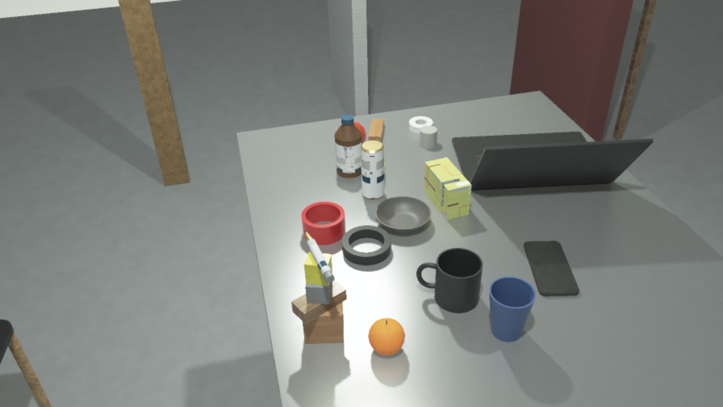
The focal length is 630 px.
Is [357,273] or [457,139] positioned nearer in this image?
[357,273]

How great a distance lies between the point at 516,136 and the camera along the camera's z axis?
5.482 feet

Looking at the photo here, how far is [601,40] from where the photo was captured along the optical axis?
106.36 inches

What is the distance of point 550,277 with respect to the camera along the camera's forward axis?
123.2cm

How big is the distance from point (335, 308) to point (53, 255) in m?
1.99

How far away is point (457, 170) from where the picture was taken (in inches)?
55.72

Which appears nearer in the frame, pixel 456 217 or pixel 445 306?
pixel 445 306

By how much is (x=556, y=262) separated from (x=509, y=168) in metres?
0.24

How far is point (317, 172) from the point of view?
1577 mm

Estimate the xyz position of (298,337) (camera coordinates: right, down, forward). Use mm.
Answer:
(-115, 243, 1132)

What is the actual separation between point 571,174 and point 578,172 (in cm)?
1.6

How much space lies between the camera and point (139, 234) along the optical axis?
2734 mm

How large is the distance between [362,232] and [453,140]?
458mm

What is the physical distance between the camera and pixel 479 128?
173.6cm

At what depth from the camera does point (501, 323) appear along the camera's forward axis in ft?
3.55

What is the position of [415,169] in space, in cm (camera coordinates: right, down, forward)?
(13.5, -8.6, 157.7)
